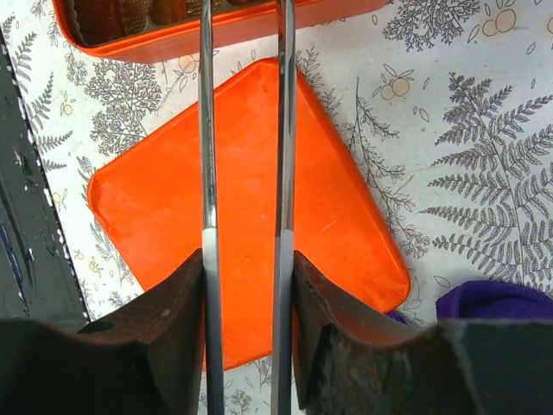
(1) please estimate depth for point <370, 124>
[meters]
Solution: 0.235 meters.
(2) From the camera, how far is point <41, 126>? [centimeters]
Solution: 27.6 centimeters.
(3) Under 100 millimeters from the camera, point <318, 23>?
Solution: No.
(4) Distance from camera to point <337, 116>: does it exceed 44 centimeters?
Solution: No.
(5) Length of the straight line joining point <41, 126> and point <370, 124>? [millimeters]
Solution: 243 millimeters.
